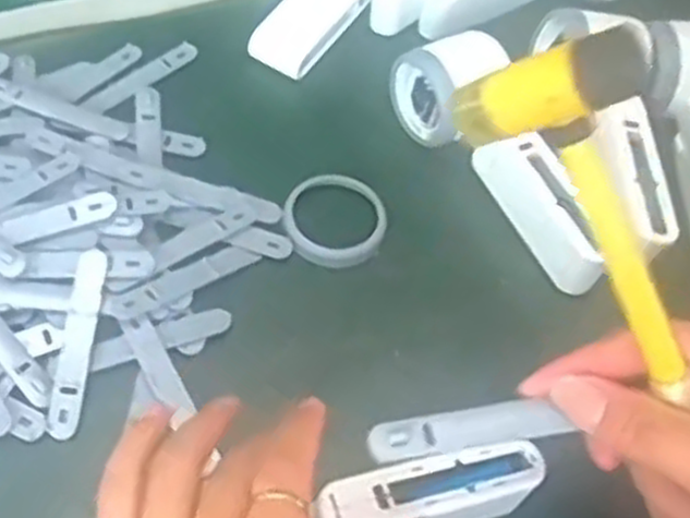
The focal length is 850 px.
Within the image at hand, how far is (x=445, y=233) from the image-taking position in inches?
19.41

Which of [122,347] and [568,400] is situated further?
[122,347]

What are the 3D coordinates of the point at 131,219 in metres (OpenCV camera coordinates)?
(-0.115, -0.021, 0.451)

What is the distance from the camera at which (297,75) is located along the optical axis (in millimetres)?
539

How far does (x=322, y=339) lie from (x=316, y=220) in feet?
0.22

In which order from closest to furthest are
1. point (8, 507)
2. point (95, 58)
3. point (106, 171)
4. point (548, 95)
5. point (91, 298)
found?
1. point (548, 95)
2. point (8, 507)
3. point (91, 298)
4. point (106, 171)
5. point (95, 58)

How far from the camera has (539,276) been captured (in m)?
0.49

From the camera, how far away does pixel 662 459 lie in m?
0.32

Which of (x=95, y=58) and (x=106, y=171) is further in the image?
(x=95, y=58)

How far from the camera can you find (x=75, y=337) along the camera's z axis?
41.8 centimetres

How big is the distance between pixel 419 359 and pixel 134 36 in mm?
276

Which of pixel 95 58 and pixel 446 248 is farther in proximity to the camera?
pixel 95 58

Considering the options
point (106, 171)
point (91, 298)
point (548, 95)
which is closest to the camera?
point (548, 95)

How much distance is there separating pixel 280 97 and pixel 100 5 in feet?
0.51

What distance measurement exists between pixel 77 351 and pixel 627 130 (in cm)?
31.9

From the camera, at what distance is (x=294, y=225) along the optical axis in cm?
47.9

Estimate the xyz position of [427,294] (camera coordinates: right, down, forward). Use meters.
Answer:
(0.045, 0.019, 0.480)

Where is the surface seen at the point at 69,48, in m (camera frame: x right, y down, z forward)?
(-0.179, -0.137, 0.532)

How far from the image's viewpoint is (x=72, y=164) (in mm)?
457

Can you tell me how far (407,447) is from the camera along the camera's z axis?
0.33 m

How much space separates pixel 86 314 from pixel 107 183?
82mm

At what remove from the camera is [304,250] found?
47.3cm

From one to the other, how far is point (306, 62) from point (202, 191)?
117mm
